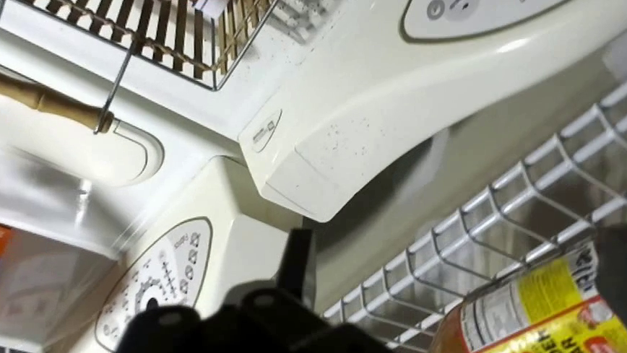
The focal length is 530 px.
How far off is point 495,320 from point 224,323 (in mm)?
231

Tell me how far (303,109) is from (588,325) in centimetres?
37.4

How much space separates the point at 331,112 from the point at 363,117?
34 mm

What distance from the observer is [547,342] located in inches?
11.05

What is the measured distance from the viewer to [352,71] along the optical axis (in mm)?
523

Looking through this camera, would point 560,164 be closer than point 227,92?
Yes

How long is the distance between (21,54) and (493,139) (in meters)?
0.608

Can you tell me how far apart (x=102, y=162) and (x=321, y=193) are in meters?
0.275

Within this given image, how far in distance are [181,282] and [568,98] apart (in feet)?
1.865

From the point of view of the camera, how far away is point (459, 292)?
35.0 cm

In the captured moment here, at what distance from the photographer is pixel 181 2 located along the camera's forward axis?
1.600 ft

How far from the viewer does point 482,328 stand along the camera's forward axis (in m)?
0.305

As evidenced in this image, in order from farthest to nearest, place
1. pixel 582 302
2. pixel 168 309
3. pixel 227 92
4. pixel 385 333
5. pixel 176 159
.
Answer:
pixel 176 159, pixel 227 92, pixel 385 333, pixel 582 302, pixel 168 309

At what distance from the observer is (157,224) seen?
2.493 feet

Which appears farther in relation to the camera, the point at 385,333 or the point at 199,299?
the point at 199,299

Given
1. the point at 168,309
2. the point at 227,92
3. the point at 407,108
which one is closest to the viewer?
the point at 168,309

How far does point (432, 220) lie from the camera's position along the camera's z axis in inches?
33.31

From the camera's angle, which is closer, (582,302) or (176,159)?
(582,302)

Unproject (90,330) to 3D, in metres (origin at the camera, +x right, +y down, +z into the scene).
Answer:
(-0.359, 0.252, 0.895)

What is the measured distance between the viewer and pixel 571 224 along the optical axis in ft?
0.992

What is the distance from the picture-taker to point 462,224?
0.316 m

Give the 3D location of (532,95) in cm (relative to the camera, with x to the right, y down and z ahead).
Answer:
(31.3, -11.6, 73.3)

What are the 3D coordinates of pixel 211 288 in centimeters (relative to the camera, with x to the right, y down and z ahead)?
(-12.6, 14.0, 67.4)
